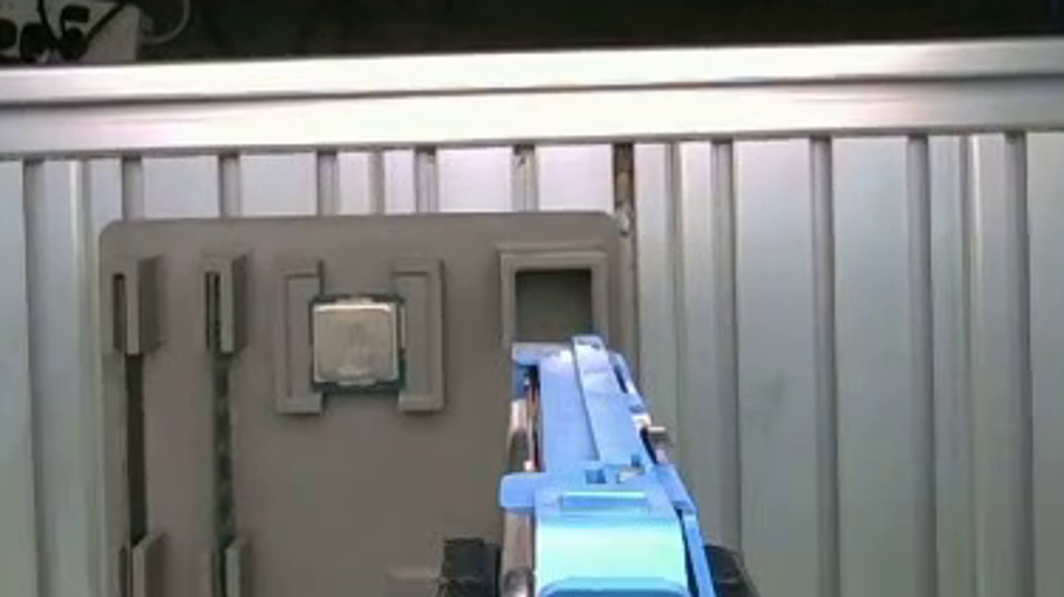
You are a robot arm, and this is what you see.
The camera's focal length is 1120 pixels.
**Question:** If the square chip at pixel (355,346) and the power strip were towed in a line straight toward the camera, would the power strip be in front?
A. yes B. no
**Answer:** B

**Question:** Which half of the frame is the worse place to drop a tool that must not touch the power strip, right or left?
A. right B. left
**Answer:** B

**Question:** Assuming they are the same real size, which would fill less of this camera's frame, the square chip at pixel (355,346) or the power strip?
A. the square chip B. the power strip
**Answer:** B

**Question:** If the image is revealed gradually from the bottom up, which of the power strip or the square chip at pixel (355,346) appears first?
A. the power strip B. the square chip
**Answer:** B

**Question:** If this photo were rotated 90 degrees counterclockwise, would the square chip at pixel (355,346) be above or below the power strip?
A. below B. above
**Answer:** B

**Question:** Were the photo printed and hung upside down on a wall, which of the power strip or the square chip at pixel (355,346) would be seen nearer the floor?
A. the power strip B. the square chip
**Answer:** A

